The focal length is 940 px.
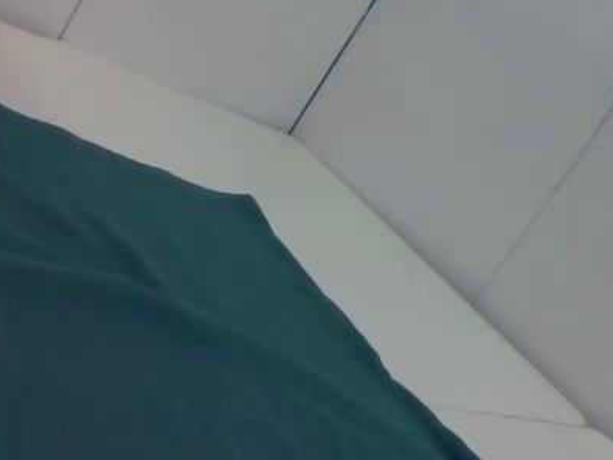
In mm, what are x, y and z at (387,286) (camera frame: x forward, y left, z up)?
(931, -79, -56)

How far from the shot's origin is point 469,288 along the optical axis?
107.3 cm

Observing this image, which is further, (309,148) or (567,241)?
(309,148)

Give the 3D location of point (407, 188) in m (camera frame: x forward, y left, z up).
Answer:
(1.153, -0.124, 0.050)

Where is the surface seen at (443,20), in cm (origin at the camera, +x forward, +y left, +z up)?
(115.5, -16.9, 25.9)

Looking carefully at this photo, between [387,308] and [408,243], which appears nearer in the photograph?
[387,308]

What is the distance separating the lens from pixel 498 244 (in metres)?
1.056

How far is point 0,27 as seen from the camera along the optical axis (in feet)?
2.962

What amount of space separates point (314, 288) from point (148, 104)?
31.1 centimetres

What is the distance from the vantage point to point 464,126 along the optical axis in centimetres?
111.0

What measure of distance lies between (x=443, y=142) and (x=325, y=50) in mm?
214

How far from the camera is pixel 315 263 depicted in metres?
0.864

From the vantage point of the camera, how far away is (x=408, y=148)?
1161 mm

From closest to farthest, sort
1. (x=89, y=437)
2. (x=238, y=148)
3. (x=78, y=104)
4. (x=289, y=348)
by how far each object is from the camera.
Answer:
(x=89, y=437), (x=289, y=348), (x=78, y=104), (x=238, y=148)

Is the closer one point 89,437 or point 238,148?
point 89,437

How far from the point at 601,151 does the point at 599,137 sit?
1.6 cm

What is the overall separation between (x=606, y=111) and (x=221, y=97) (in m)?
0.455

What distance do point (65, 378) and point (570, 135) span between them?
69.4 centimetres

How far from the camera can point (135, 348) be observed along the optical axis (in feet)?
1.773

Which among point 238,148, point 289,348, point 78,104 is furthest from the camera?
point 238,148

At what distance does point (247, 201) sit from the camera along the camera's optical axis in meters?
0.881

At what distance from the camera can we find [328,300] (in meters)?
0.785

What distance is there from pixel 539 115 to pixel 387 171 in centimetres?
21.5
